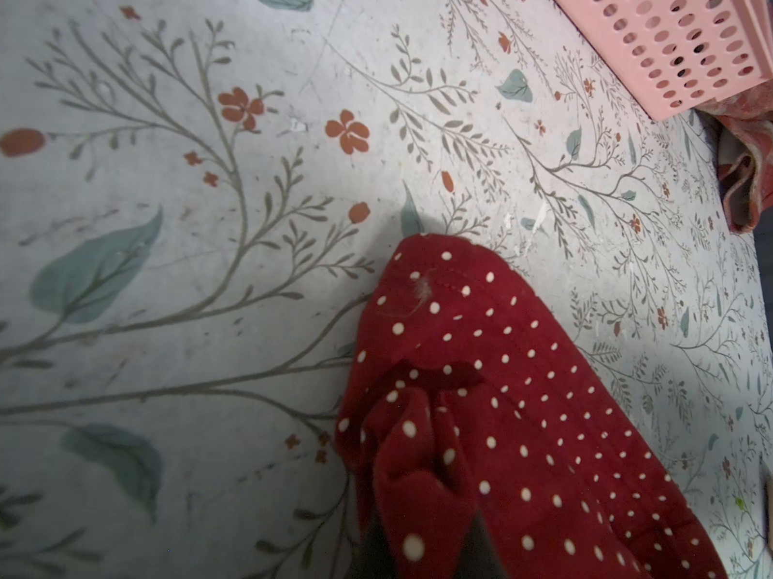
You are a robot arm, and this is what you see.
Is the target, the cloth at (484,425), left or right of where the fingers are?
right

